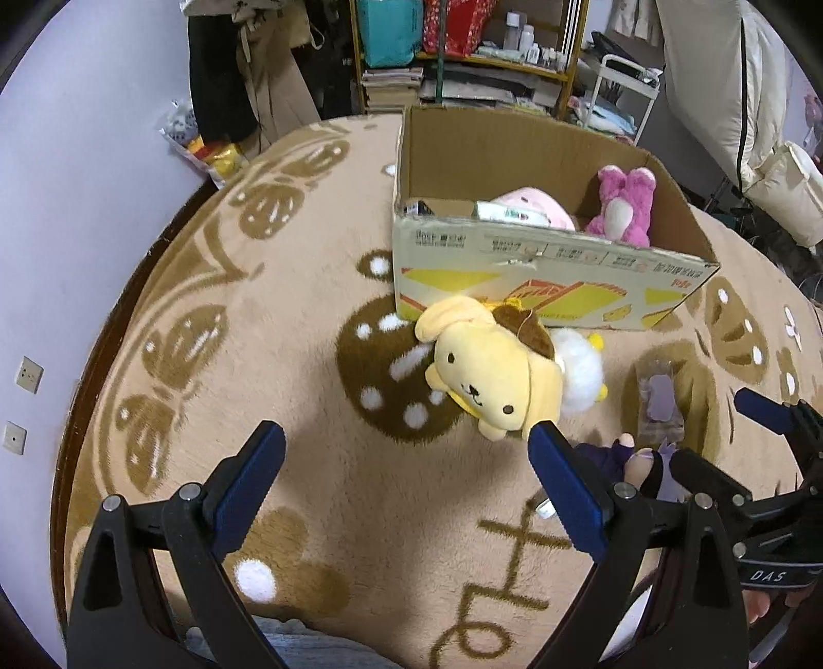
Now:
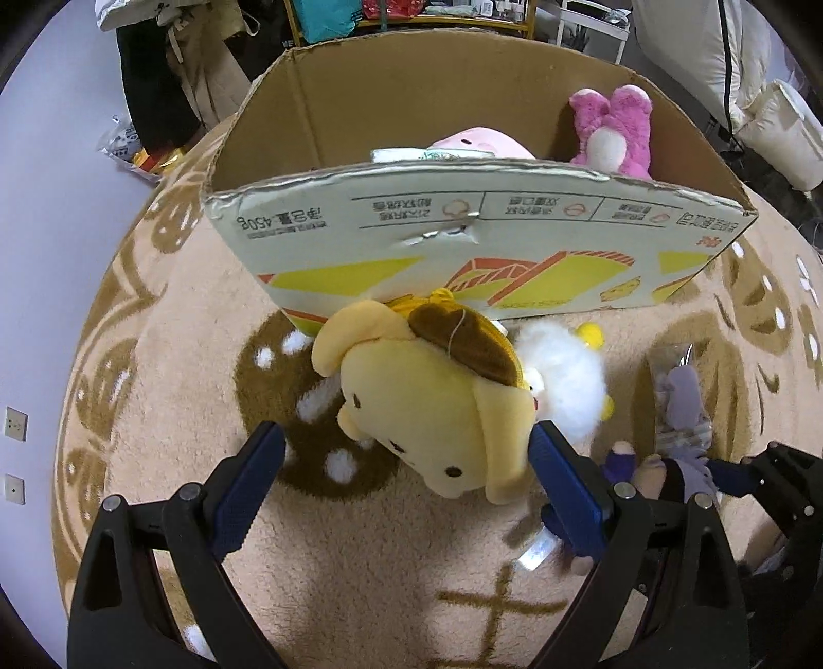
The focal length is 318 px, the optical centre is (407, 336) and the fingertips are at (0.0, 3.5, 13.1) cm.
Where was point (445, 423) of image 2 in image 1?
[509, 373]
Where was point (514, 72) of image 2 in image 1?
[561, 149]
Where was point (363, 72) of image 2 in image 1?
[457, 135]
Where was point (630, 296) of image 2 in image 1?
[624, 320]
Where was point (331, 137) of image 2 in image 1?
[422, 174]
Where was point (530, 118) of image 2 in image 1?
[567, 182]
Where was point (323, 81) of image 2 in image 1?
[428, 135]
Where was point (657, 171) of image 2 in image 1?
[653, 233]
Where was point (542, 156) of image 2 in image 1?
[573, 215]
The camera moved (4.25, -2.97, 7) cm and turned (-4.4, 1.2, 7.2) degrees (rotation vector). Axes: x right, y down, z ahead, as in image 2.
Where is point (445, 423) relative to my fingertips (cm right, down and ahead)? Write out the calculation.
Same point in image 1: (509, 373)
Lens distortion: small
Corrected for the turn = (509, 373) rotated by (4.4, -1.2, -7.2) degrees = (504, 336)
Disparity in y = 336 - 423 = -87 px
Pixels from centre = 336 - 336 = 0 px
Depth = (focal length * move down - pixels from centre * move ahead) / disparity = (318 * (-2.97) - 0 * 7) / (-87) = (-944.46 - 0) / (-87) = -944.46 / (-87) = 10.9 cm
Right of the camera: about 1.4 cm
Down from the camera: about 3.1 cm
From the fingertips = (right, down, depth) - fingertips = (1.4, 3.1, 10.9) - (0.0, 3.5, 13.1) = (1.4, -0.4, -2.2) cm
Between the fingers? yes
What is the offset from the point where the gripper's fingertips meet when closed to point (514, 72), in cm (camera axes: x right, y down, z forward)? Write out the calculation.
Same point in image 1: (561, 149)
Lens distortion: too large to triangulate
Depth: about 14.4 cm
Right of the camera: about 6.9 cm
Down from the camera: about -17.1 cm
From the fingertips = (right, down, depth) - fingertips = (6.9, -17.1, 14.4) - (0.0, 3.5, 13.1) = (6.9, -20.6, 1.3) cm
Between the fingers? no
